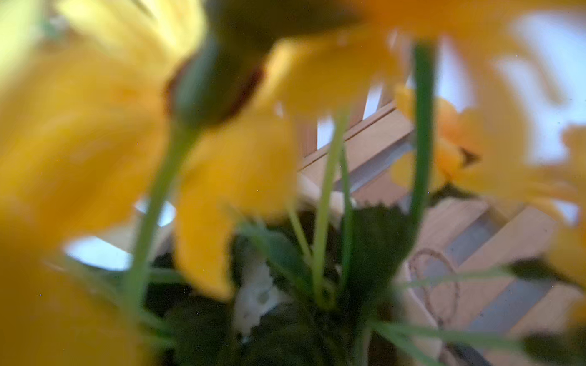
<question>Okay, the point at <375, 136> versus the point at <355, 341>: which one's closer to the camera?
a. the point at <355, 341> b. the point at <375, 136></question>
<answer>a. the point at <355, 341></answer>
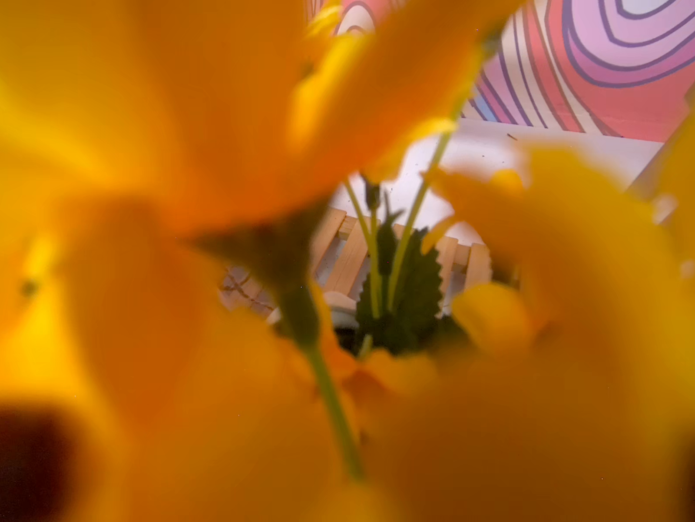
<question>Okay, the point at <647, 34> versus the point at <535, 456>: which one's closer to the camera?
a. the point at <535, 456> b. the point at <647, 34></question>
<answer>a. the point at <535, 456></answer>
